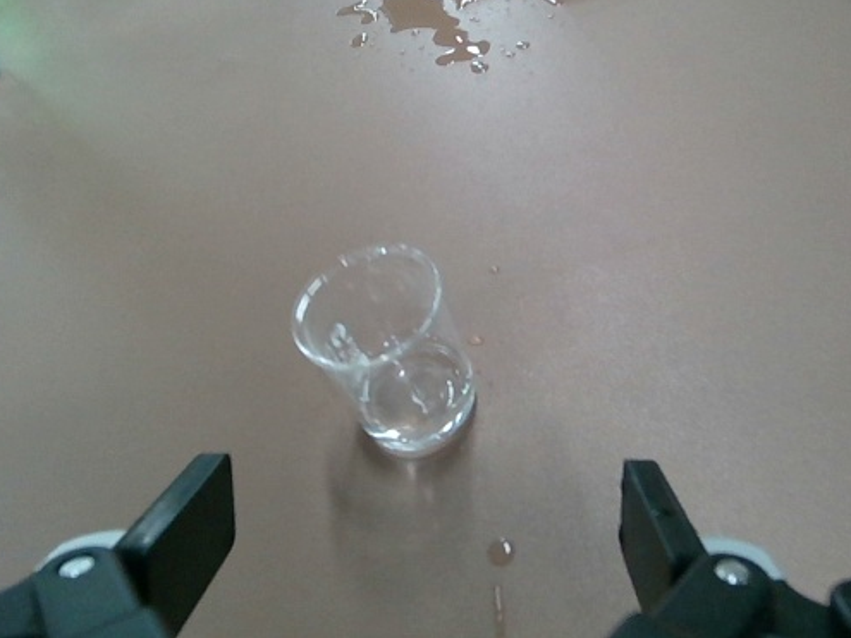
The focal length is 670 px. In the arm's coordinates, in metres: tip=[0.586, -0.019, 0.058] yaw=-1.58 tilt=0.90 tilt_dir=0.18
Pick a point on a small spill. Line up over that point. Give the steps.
Small spill: pixel (501, 552)
Where the gripper would land: (485, 549)
Offset right in the image ≈ 0.005 m
Offset up in the image ≈ -0.002 m
Image right, in the arm's axes = (cos(yaw), sin(yaw)) = (cos(-1.58), sin(-1.58)) = (-0.009, -1.000)
Image up, in the arm's axes = (-sin(yaw), cos(yaw)) = (1.000, -0.009)
Move = offset right × image right + offset up × image up = 0.005 × (-0.009, -1.000) + (-0.002) × (1.000, -0.009) = (-0.002, -0.005) m
New position = tip + move = (0.586, -0.019) + (-0.002, -0.005) = (0.584, -0.024) m
Distance to move = √((-0.002)² + (-0.005)²) = 0.005 m
Already lined up (within 0.02 m)? 0.005 < 0.02, so yes
